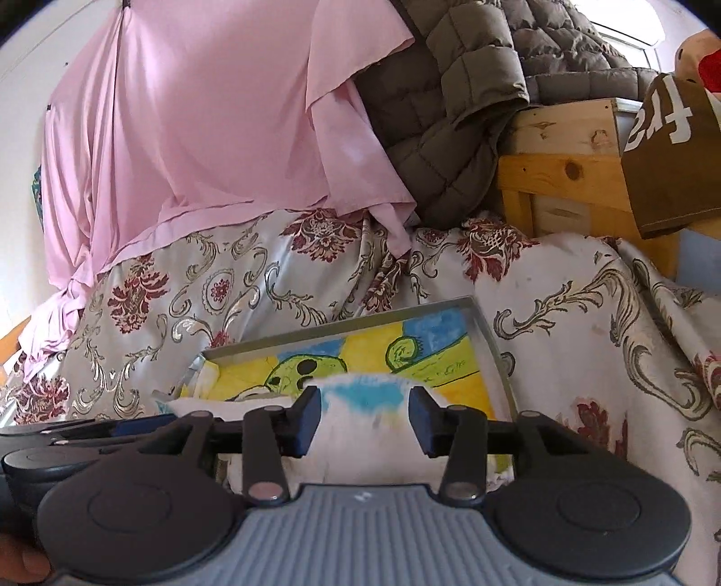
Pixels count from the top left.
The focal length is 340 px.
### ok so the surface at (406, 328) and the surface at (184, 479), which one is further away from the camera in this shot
Probably the surface at (406, 328).

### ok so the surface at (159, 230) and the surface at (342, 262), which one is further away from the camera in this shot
Probably the surface at (159, 230).

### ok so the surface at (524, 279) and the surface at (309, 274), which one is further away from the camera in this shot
Probably the surface at (309, 274).

